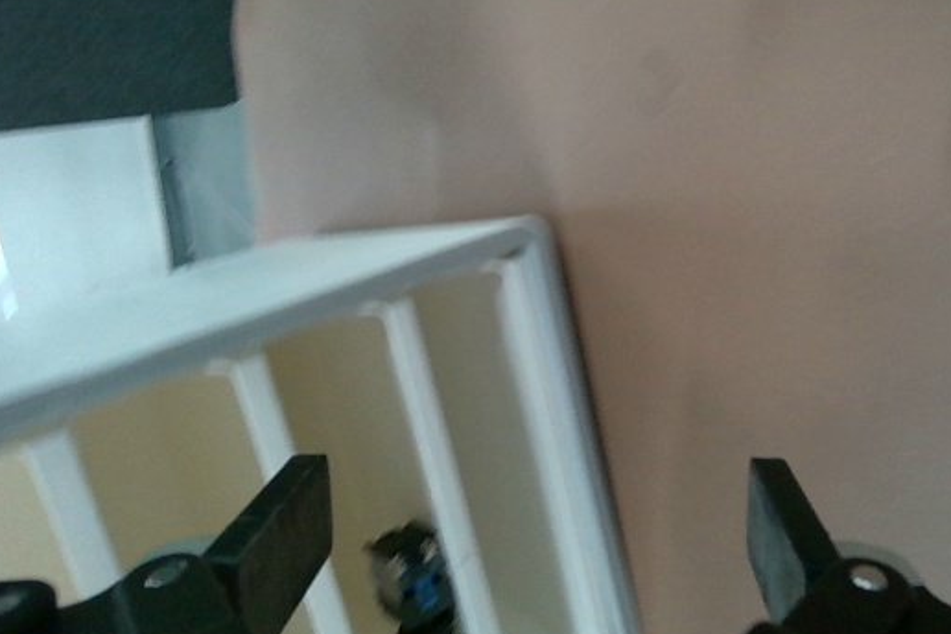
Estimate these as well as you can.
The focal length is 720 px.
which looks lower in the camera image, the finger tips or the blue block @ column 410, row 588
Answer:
the blue block @ column 410, row 588
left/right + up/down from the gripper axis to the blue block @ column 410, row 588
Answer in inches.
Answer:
left by 3.1, down by 5.6
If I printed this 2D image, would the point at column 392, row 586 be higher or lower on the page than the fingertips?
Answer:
lower
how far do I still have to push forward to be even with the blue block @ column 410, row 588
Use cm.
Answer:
19.0
